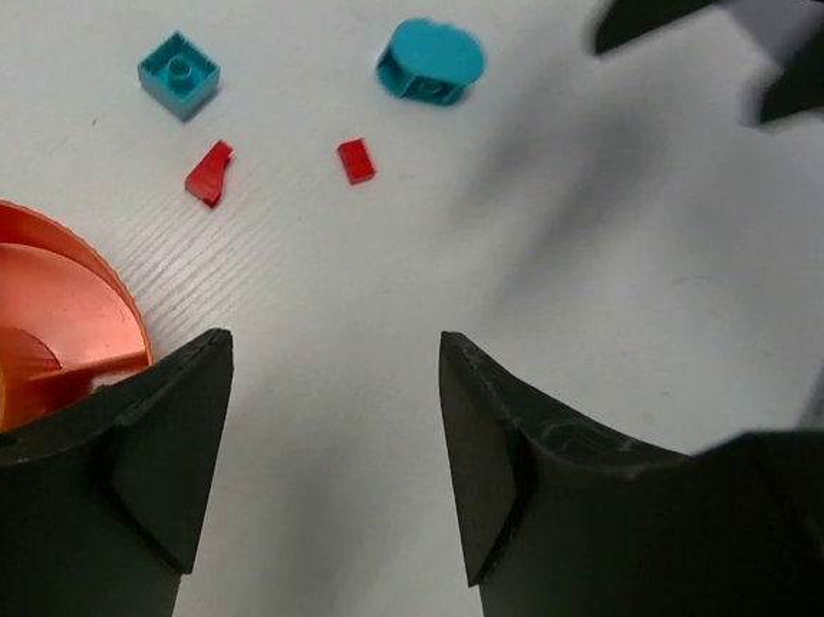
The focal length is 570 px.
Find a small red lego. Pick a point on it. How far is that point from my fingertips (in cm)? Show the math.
Where the fingertips would meet: at (333, 341), depth ~ 14.9 cm
Small red lego: at (207, 178), depth ~ 31.1 cm
Forward = object depth - fingertip depth = 31.1 - 14.9 = 16.2 cm
Right of the fingertips ~ -7.6 cm
Down from the fingertips ~ -7.2 cm
Straight-line distance = sqrt(forward**2 + right**2 + down**2) = sqrt(16.2**2 + (-7.6)**2 + (-7.2)**2) = 19.3 cm
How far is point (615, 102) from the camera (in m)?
0.425
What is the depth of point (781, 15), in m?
0.488
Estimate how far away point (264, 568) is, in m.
0.297
